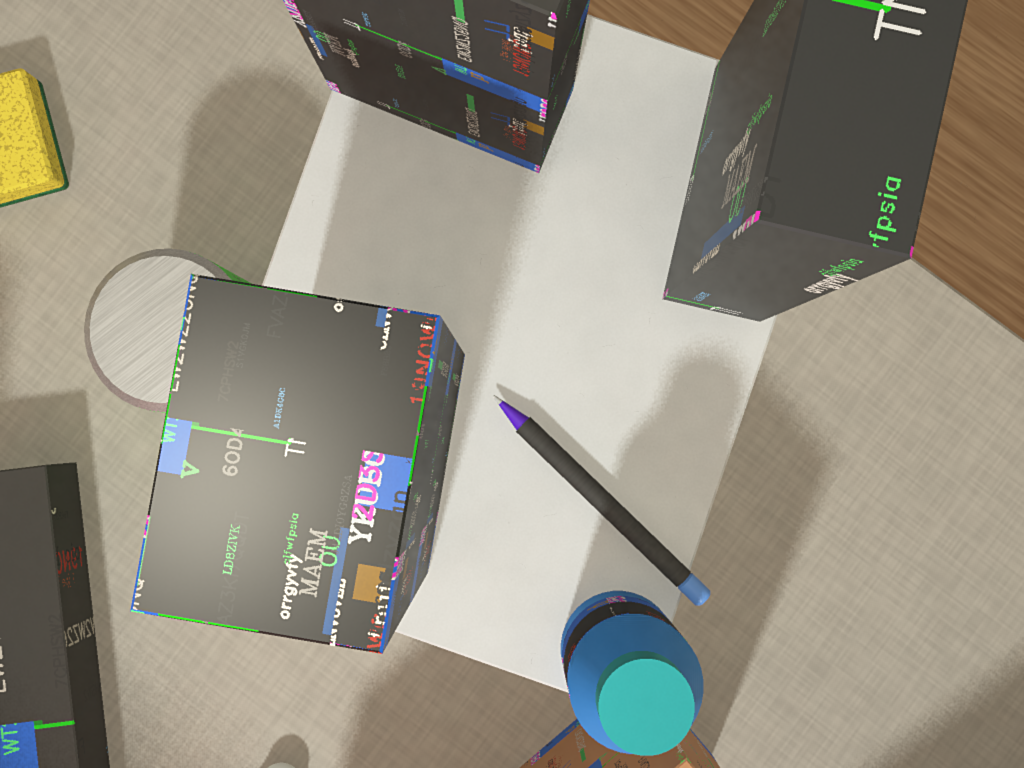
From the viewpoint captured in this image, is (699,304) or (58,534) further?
(58,534)

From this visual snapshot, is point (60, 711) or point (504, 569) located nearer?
point (504, 569)

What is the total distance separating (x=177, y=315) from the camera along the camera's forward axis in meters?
0.51

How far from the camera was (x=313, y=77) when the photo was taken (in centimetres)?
62.9

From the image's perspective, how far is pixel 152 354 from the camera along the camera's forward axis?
51.3 centimetres

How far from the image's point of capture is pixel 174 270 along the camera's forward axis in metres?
0.52

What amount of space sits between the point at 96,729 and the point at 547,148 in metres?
0.39

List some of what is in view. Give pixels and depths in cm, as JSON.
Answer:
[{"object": "box", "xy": [298, 464], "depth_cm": 29.2}, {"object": "bottle", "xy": [630, 674], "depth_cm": 35.8}]

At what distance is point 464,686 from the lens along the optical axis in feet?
2.02

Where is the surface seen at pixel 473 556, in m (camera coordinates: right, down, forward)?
(-0.015, 0.068, 0.454)

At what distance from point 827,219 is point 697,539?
19.9cm

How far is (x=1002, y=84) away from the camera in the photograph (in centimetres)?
138.4

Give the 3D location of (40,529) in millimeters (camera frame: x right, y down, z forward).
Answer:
(-237, 73, 578)

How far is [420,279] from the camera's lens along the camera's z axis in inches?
18.03

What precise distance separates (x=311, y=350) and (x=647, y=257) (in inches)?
7.88

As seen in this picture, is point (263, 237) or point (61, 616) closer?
point (61, 616)

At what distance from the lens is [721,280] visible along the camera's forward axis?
1.248ft

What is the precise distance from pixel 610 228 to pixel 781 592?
0.26 m
